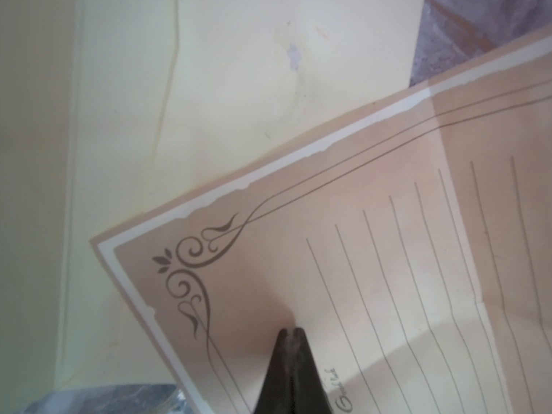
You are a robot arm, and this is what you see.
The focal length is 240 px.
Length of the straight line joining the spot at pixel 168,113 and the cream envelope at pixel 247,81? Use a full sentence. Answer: The actual distance between the spot at pixel 168,113 and the cream envelope at pixel 247,81 is close to 1.1 inches.
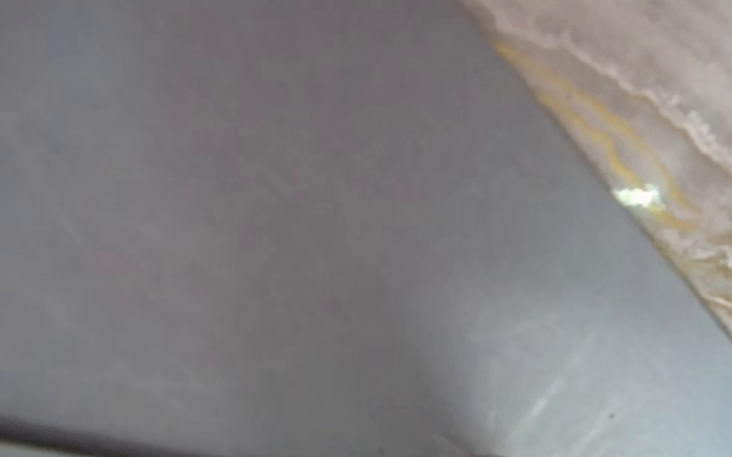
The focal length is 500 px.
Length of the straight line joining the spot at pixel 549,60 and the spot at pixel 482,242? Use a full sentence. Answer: The actual distance between the spot at pixel 549,60 and the spot at pixel 482,242 is close to 1.0 inches.
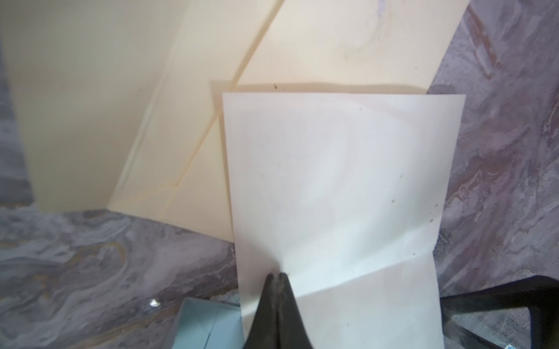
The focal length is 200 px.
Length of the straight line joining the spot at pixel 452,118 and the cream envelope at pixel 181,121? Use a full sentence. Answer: The actual distance between the spot at pixel 452,118 and the cream envelope at pixel 181,121 is close to 5.7 inches.
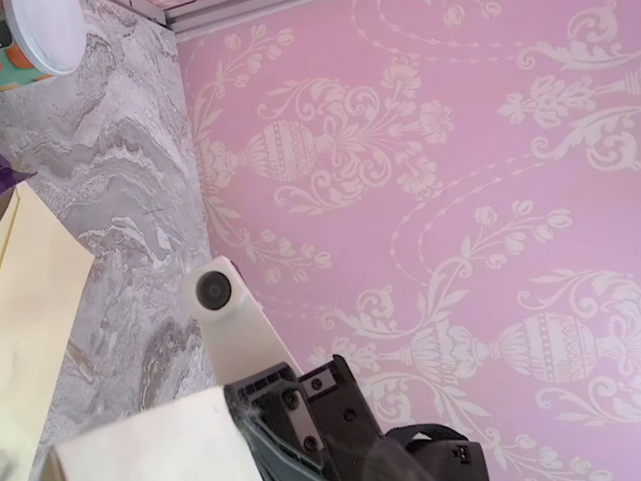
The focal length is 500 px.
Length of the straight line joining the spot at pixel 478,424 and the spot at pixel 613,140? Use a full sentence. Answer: The actual distance between the spot at pixel 478,424 and the spot at pixel 613,140 is close to 14.2 inches.
